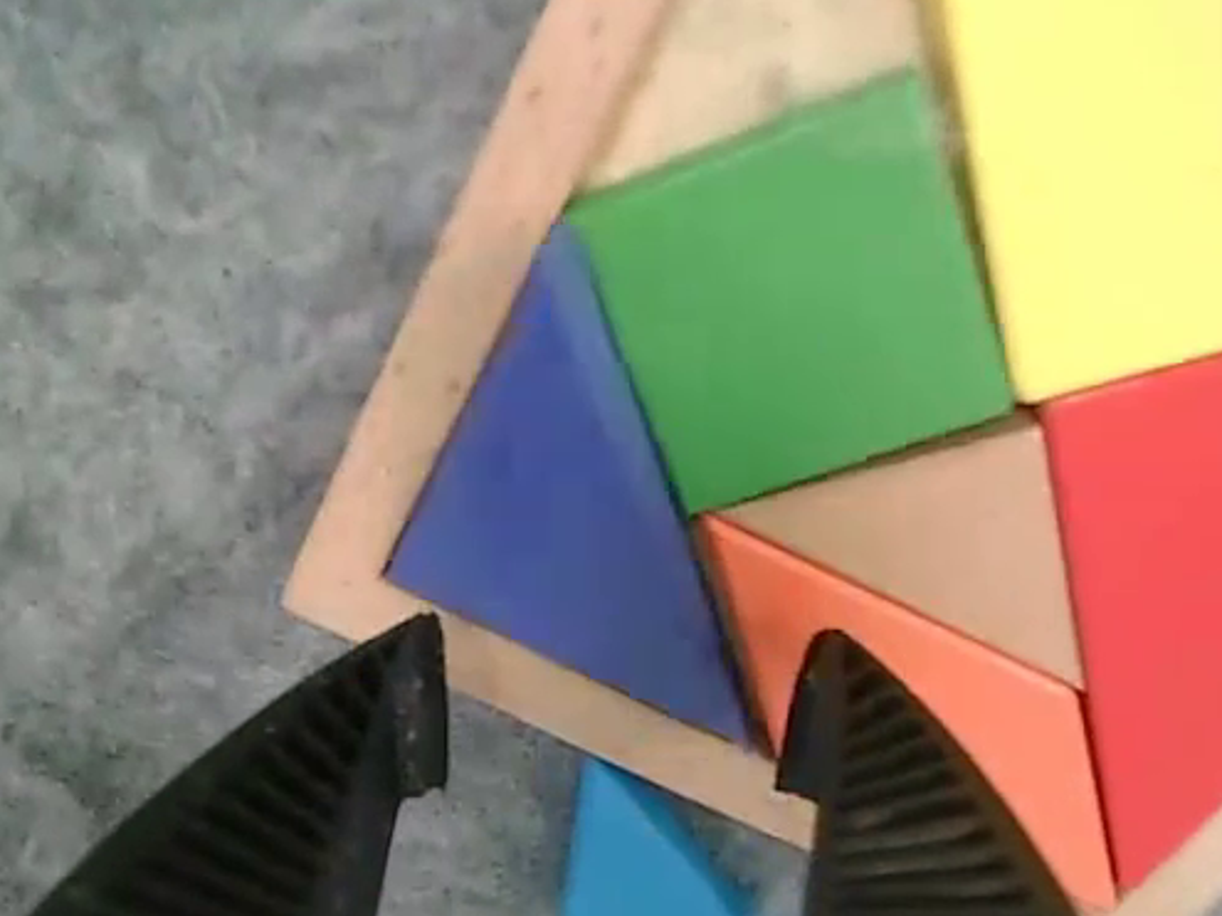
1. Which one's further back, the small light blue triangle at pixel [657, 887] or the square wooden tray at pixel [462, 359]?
The small light blue triangle
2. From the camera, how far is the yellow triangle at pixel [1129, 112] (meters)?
Roughly 0.107 m
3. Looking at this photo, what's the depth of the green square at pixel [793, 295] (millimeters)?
Roughly 117 mm
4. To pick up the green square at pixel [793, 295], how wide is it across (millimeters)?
Roughly 37 mm
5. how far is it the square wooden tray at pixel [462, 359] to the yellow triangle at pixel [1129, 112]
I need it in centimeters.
Roughly 7.0 cm
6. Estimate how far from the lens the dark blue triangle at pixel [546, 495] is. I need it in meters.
Roughly 0.130 m
